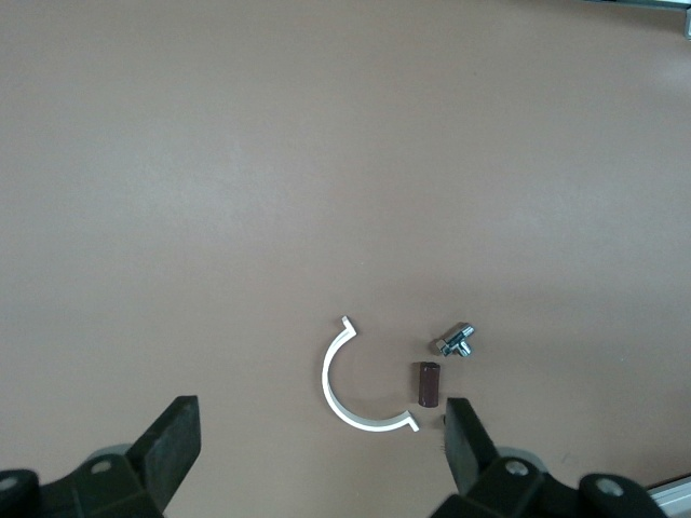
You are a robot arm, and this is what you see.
Question: Please determine how far apart the white curved clip at pixel (x=327, y=379) and the metal fitting at pixel (x=457, y=342) are.
Answer: 199 mm

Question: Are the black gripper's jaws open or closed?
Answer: Open, spread apart

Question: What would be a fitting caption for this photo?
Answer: A white curved clip, a dark brown piece and a shiny metal fitting lie near a robot gripper.

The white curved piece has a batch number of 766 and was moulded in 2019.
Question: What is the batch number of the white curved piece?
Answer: The batch number of the white curved piece is 766.

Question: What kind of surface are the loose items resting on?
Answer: A plain, smooth beige-grey surface

